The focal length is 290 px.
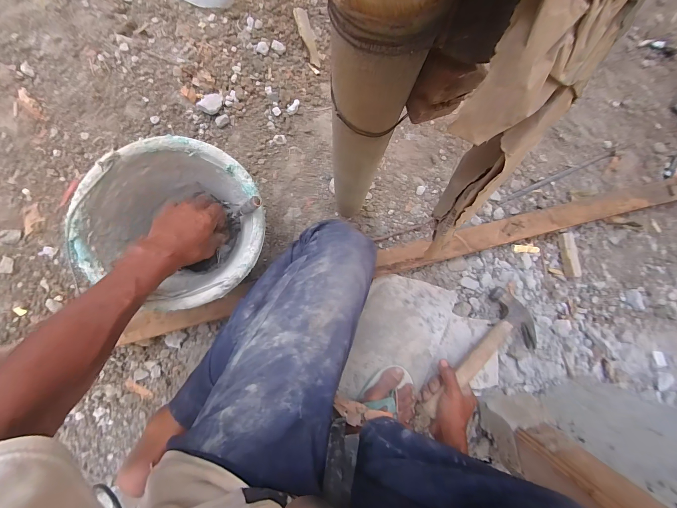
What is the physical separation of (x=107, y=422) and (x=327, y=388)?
473mm

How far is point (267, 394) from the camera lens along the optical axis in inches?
14.62

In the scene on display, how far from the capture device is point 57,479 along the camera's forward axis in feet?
0.665

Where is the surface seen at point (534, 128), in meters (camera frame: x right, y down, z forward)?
(0.101, -0.065, 0.149)

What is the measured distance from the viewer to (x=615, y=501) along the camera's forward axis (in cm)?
35.5

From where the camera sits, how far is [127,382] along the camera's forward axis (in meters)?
0.568

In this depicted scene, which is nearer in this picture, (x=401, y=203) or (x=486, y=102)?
(x=486, y=102)

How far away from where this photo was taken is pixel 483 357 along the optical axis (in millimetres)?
595

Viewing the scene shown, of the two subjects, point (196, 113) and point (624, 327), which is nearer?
point (196, 113)

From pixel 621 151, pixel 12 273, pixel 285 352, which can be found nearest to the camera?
pixel 285 352

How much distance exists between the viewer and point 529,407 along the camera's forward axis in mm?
574

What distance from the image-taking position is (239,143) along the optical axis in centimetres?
60.3

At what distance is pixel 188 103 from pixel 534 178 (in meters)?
0.777

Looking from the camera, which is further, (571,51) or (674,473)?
(674,473)

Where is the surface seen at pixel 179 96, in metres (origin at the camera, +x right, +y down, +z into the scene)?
(-0.323, -0.320, 0.587)

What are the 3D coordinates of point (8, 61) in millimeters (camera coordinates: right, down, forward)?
(-623, -363, 547)

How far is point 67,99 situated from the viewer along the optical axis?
567mm

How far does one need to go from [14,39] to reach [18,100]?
4.58 inches

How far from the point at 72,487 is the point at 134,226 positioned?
40.7cm

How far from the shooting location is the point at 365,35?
0.129 m

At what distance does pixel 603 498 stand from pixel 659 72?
0.968m

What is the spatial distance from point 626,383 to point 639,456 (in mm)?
331

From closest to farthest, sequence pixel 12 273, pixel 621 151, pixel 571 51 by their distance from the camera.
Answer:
pixel 571 51
pixel 12 273
pixel 621 151
